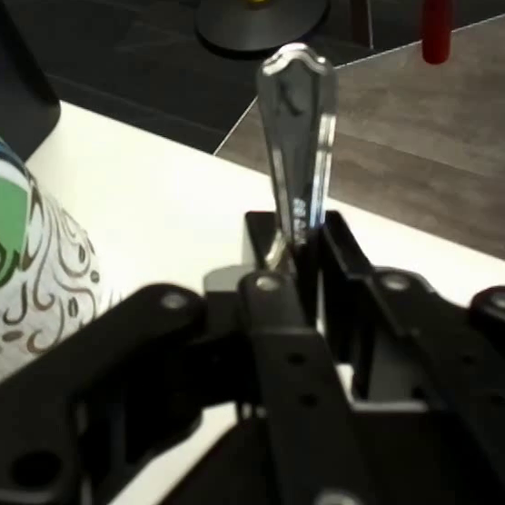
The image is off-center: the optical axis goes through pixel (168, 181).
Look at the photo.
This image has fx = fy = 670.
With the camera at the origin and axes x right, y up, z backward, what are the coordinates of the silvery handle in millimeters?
(31, 16, -161)
